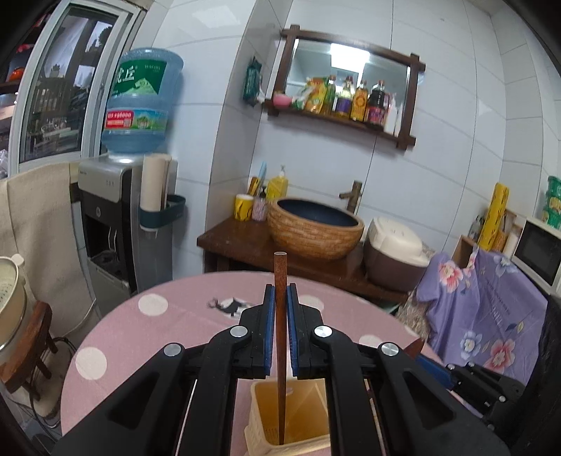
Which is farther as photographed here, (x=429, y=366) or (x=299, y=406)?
(x=299, y=406)

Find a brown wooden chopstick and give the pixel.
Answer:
(279,347)

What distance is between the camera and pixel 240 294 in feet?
1.67

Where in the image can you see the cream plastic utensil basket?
[261, 417]

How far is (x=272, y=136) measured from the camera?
1.01m

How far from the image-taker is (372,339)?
0.43 m

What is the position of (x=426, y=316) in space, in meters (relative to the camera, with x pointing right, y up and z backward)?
(0.535, -0.298, -0.614)

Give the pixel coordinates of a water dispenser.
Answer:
[116, 224]

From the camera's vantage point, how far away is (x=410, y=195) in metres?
0.96

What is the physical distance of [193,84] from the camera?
24.19 inches

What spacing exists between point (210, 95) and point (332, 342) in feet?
2.69

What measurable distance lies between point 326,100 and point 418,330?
104.4cm

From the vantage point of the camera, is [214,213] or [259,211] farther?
[259,211]

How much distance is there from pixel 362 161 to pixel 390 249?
55.1cm

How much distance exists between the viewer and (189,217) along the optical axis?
80.1 cm

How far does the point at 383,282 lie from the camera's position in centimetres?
64.4

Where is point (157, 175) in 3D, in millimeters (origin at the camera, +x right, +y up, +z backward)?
(-357, 176, -535)

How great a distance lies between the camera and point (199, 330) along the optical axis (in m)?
0.37

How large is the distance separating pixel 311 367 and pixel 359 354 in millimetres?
19

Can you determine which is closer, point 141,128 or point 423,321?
point 141,128
